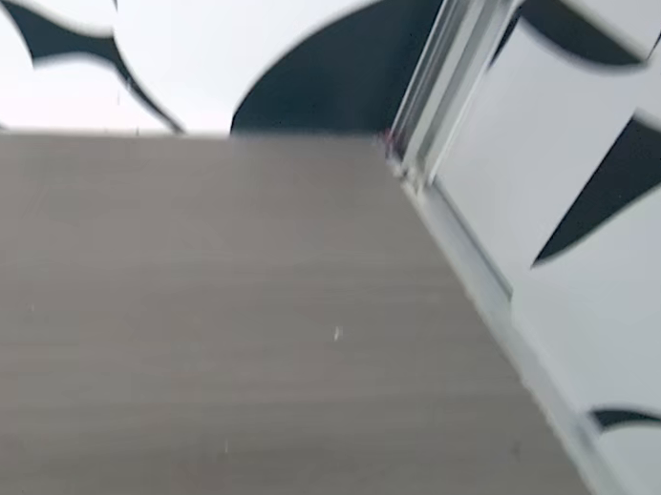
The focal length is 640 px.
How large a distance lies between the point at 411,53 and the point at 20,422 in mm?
412

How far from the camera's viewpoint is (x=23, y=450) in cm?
26.6

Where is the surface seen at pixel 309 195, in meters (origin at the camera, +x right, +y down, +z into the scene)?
(-0.020, -0.034, 0.478)

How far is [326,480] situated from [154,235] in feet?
0.57

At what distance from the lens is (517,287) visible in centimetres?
51.9

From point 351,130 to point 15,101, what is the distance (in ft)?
0.93

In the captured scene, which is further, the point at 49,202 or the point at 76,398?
the point at 49,202

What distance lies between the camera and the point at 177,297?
36.7 cm

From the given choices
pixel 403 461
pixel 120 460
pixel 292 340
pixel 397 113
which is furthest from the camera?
pixel 397 113

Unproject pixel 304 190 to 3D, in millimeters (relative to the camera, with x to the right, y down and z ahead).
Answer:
(-23, -38, 479)

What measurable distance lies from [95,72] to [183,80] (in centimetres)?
7.1

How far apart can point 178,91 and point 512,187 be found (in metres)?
0.25

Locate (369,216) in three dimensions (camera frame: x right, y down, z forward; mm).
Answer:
(19, -20, 480)

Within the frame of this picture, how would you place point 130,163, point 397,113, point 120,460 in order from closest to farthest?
point 120,460, point 130,163, point 397,113

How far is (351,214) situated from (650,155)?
159 millimetres

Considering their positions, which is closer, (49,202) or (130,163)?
(49,202)

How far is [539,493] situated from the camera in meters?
0.35

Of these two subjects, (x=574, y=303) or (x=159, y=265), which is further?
(x=574, y=303)

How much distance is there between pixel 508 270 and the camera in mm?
526

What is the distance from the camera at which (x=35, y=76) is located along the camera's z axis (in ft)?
1.48

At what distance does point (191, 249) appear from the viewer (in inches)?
15.72

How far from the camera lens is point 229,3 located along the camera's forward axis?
0.48 meters

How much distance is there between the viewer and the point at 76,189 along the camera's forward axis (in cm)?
40.8
